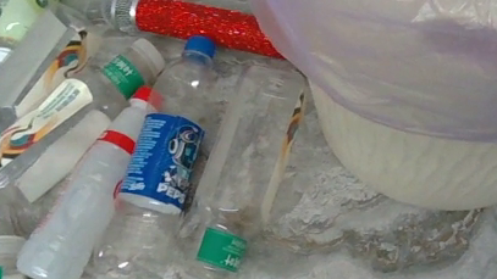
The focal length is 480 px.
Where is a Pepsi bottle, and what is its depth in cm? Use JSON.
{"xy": [160, 162], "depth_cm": 40.7}
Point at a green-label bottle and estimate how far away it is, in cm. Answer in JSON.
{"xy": [224, 240], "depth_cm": 37.8}
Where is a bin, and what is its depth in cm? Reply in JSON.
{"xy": [419, 10], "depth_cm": 14.9}
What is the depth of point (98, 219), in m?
0.417
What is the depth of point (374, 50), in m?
0.176
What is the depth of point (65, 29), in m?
0.492
